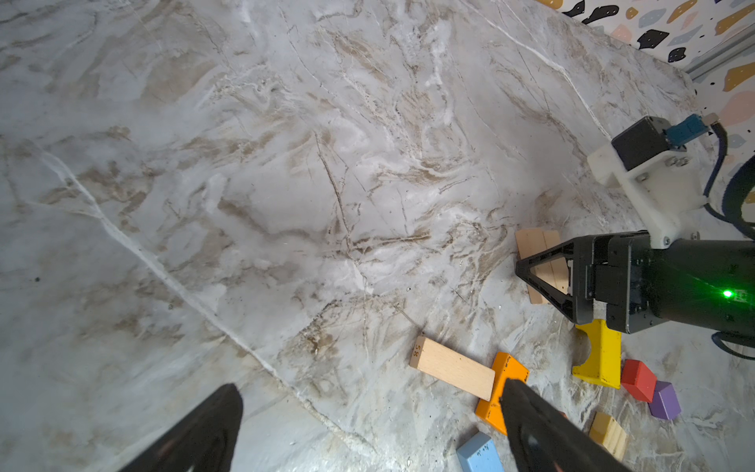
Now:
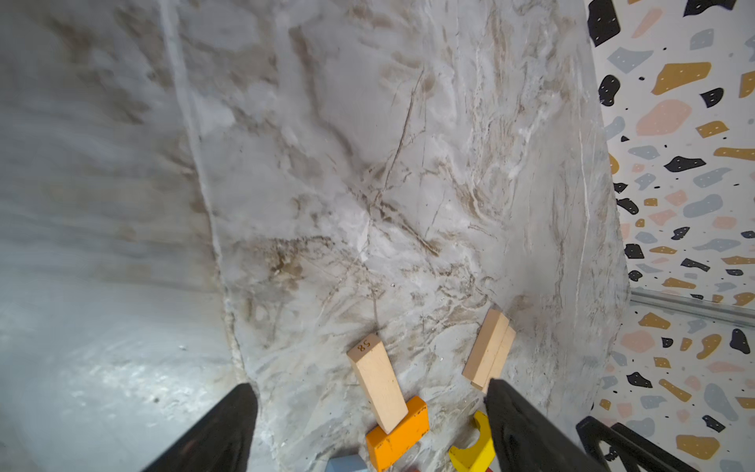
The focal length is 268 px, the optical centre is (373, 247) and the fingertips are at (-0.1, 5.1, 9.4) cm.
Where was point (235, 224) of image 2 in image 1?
[269, 344]
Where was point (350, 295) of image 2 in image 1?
[380, 323]
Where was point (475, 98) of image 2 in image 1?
[369, 106]
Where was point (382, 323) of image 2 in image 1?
[421, 322]
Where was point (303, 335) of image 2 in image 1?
[366, 377]
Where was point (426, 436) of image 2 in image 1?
[535, 378]
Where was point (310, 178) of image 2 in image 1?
[293, 275]
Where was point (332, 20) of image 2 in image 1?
[236, 173]
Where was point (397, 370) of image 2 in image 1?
[463, 346]
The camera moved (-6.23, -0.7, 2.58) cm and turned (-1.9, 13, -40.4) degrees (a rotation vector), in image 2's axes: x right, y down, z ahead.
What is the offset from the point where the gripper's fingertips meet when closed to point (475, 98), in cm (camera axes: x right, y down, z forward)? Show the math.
Same point in image 1: (369, 106)
Lens distortion: small, but non-square pixels can throw off triangulation
Depth ≈ 24.3 cm
Right of the camera ≈ 9.2 cm
Down from the camera ≈ -12.6 cm
Offset = (right, down, depth) - fingertips = (9.2, -12.6, 24.3) - (-0.1, 5.1, 9.4) = (9.3, -17.7, 14.9) cm
Between the fingers? no
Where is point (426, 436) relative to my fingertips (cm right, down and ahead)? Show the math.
Same point in image 1: (535, 378)
Lens distortion: small, but non-square pixels can throw off triangulation
Depth ≈ 26.7 cm
Right of the camera ≈ 5.2 cm
Down from the camera ≈ 17.6 cm
Offset = (right, down, depth) - fingertips = (5.2, 17.6, 26.7) - (-0.1, 5.1, 9.4) = (5.3, 12.5, 17.3) cm
Between the fingers? no
